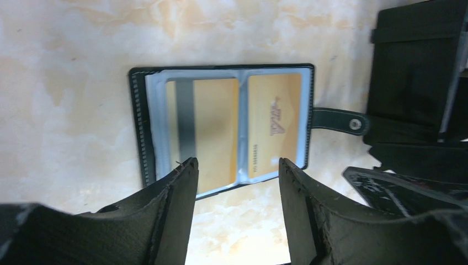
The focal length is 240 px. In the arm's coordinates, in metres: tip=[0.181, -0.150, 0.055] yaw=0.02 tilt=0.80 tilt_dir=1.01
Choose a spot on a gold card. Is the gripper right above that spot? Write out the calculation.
Gold card: at (274, 88)
Going straight down, the gripper lands at: (215, 149)
Gap right in the image ≈ 0.051 m
Gap up in the image ≈ 0.044 m
Image right, in the arm's axes = (cos(yaw), sin(yaw)) = (cos(0.02), sin(0.02)) = (1.000, 0.020)
Image up, in the arm's axes = (-sin(yaw), cos(yaw)) = (-0.020, 1.000)
Move = gap right * image right + gap up * image up = 0.051 * (1.000, 0.020) + 0.044 * (-0.020, 1.000) = (0.050, 0.045) m
Target = tip + move = (0.181, -0.150) + (0.050, 0.045) = (0.231, -0.105) m
Length of the move = sqrt(0.050^2 + 0.045^2) = 0.067 m
Lined up (within 0.02 m)? 0.067 >= 0.02, so no
